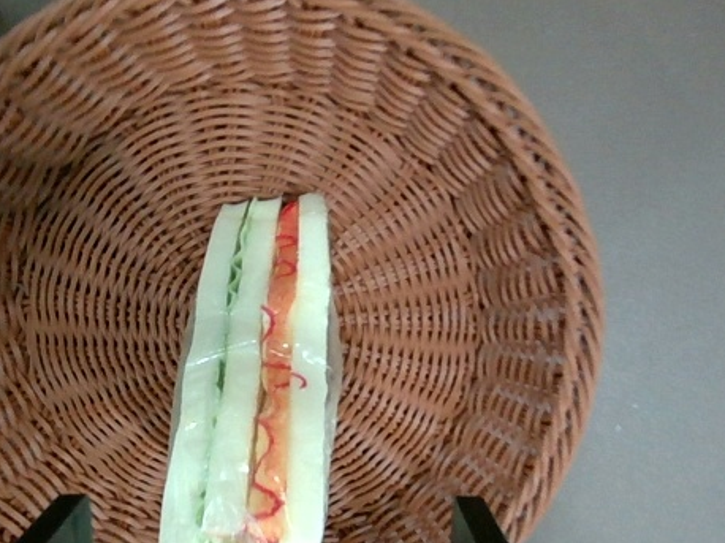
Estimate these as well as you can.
I'd like the distance from the camera to the basket at (0, 239).
Options: 10.6 cm | 27.2 cm | 17.0 cm
27.2 cm
Please check if the fingers are aligned to the sandwich at (254, 426) within 3 cm.
Options: Yes | No
Yes
fingertips to the sandwich at (254, 426), forward component along the gripper's axis only?
Options: 3.7 cm | 6.8 cm
3.7 cm
